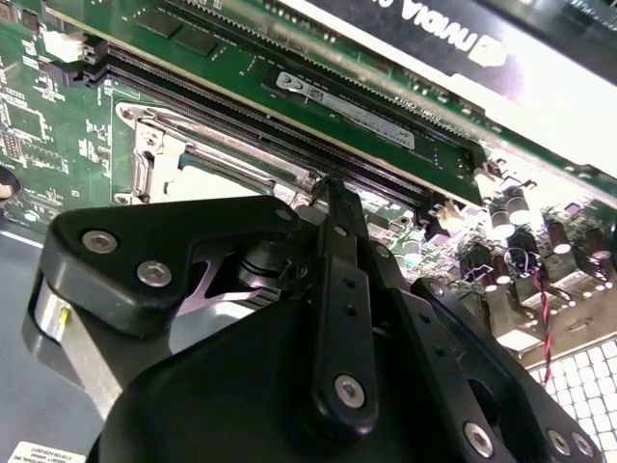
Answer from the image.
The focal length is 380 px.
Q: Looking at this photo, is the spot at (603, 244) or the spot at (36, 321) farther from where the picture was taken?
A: spot at (603, 244)
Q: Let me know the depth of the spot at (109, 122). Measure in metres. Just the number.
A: 0.161
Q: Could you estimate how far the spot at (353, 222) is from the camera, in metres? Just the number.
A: 0.135
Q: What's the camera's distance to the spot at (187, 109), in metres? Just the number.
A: 0.145
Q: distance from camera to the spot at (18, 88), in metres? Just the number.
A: 0.156
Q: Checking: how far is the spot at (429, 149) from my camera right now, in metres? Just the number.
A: 0.127
